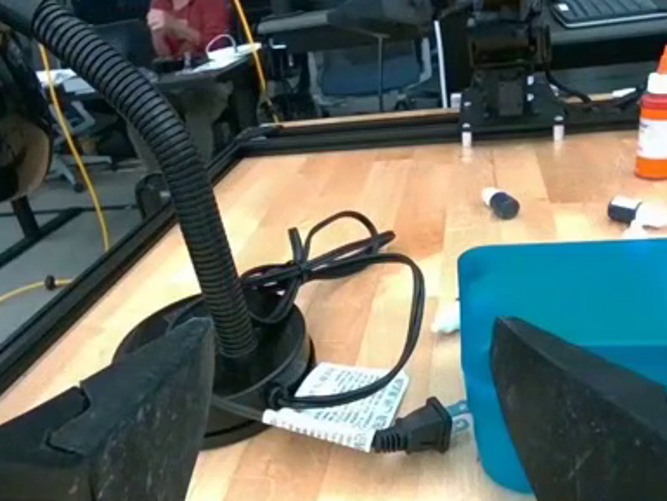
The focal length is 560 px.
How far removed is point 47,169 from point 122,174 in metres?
3.459

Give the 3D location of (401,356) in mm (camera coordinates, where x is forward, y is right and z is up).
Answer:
(360, 42, -67)

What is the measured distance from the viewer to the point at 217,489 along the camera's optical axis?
28.6cm

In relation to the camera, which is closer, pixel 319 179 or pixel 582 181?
pixel 582 181

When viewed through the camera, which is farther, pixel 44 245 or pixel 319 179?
pixel 44 245

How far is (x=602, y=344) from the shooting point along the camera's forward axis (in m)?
0.345

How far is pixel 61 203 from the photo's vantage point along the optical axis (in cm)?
348.0

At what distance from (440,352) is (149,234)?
1.143 ft

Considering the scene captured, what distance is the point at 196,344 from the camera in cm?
8.9

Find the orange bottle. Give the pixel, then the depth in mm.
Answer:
(664,111), 516 mm

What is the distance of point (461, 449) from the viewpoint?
28.9 centimetres

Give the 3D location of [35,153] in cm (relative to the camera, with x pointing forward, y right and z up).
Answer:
(32.0, -17.6, 5.7)

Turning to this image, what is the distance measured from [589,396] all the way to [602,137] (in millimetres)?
668

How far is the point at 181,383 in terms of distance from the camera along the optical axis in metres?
0.082

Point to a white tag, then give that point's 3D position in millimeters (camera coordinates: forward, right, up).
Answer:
[345, 404], at (300, 6, -82)

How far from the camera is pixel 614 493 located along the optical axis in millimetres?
74

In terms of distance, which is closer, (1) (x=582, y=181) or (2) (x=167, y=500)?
(2) (x=167, y=500)

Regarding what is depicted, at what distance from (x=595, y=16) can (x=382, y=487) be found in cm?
95.5

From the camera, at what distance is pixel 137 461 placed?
2.64 inches
